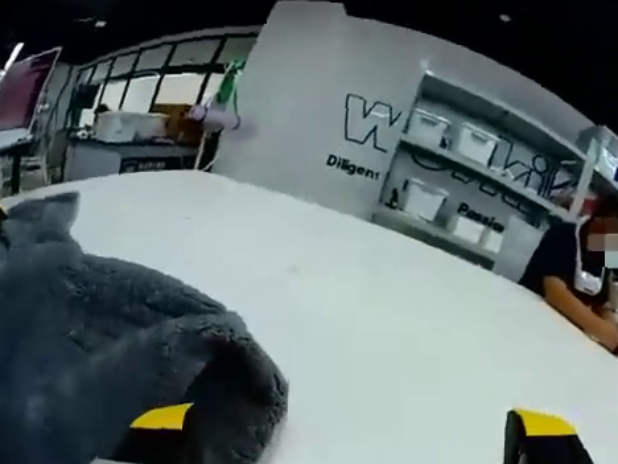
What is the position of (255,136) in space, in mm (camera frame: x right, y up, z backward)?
(-554, 962, -2669)

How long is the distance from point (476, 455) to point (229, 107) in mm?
2626

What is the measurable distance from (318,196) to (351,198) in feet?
1.05

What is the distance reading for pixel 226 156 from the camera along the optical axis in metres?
2.77

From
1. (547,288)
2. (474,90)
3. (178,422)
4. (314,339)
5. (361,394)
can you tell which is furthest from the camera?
(474,90)

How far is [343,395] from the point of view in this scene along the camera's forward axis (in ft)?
0.59

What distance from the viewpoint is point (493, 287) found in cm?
61.7

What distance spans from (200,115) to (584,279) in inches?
98.23

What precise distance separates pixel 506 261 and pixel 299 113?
220.5 cm

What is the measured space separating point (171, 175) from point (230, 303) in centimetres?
76.2

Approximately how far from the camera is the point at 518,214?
2.12 meters

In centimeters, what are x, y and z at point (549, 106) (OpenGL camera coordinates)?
(228.3, 143.9, -181.9)

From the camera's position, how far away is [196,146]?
2.49 metres

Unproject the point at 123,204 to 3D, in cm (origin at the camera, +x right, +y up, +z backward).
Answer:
(-37.7, 7.3, -47.5)

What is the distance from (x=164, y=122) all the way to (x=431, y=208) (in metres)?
2.50

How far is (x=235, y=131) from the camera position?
2683 mm

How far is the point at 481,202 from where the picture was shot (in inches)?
87.86

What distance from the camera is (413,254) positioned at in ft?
2.25

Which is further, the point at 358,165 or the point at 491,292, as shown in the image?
the point at 358,165

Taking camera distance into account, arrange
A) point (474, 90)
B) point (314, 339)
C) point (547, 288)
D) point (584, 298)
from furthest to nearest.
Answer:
point (474, 90), point (547, 288), point (584, 298), point (314, 339)

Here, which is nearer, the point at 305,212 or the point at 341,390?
the point at 341,390

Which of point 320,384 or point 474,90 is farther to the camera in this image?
point 474,90

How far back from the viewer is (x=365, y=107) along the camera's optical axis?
2419 millimetres
